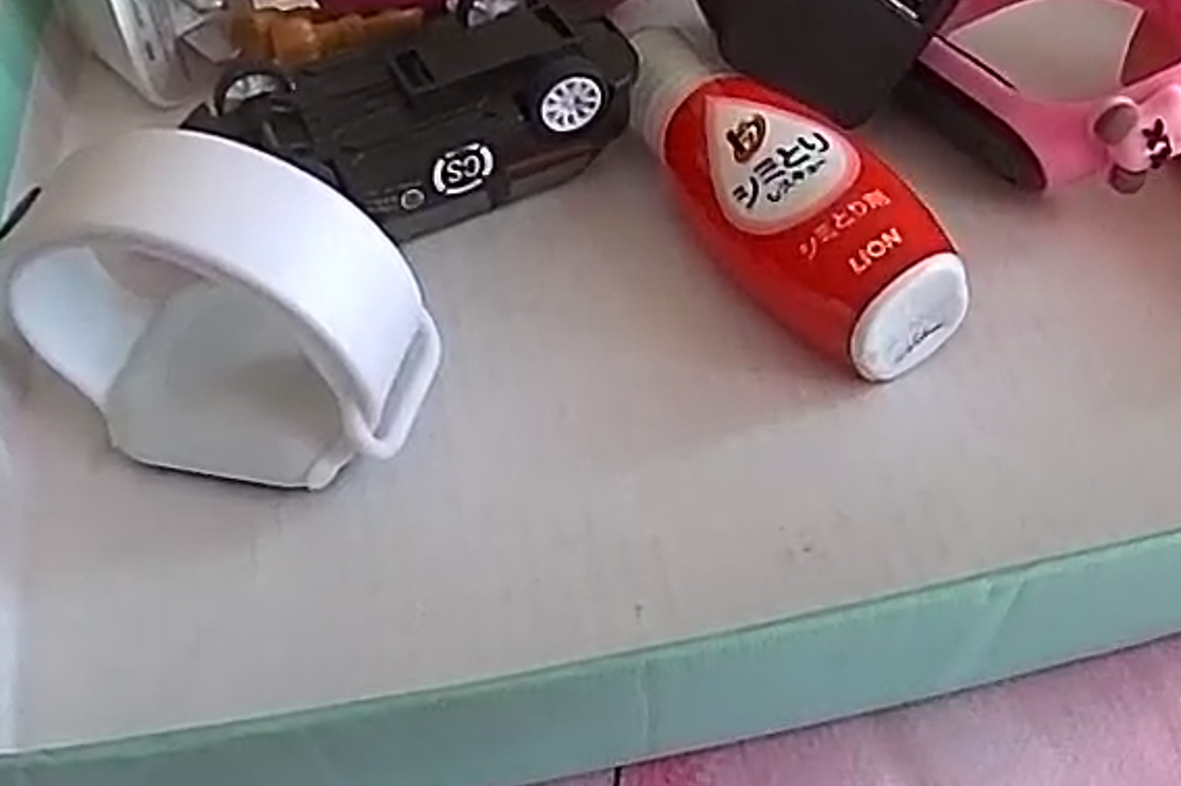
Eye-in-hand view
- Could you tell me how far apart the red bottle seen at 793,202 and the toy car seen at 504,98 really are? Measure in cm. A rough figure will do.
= 5
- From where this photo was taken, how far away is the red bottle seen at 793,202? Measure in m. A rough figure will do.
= 0.18
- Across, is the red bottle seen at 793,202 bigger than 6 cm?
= no
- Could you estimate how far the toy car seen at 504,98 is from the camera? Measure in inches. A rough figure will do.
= 8
